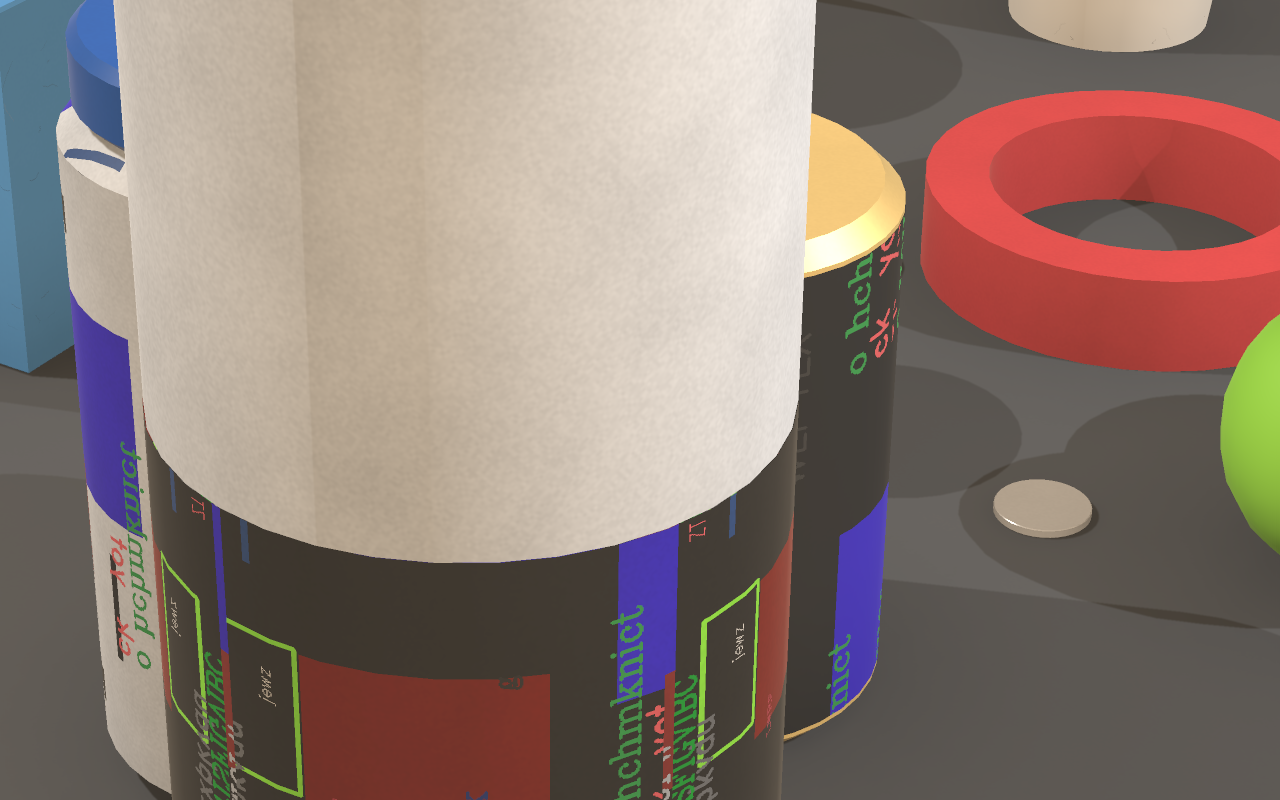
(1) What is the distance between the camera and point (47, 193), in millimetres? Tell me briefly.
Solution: Maybe 729mm.
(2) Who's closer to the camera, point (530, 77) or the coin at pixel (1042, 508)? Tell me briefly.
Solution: Point (530, 77), by the look of it.
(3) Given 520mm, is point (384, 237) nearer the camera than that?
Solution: yes
